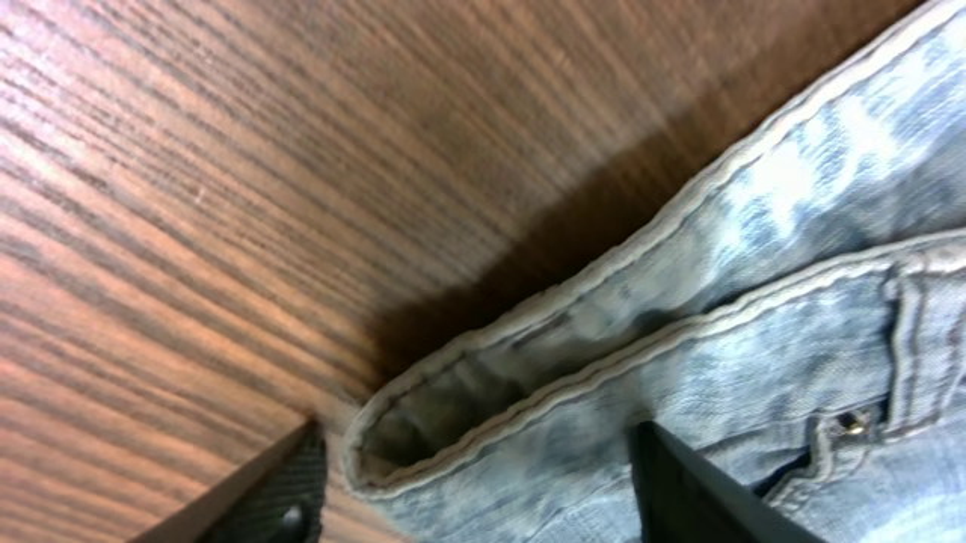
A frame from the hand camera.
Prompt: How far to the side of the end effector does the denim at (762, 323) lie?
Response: 0.046 meters right, roughly.

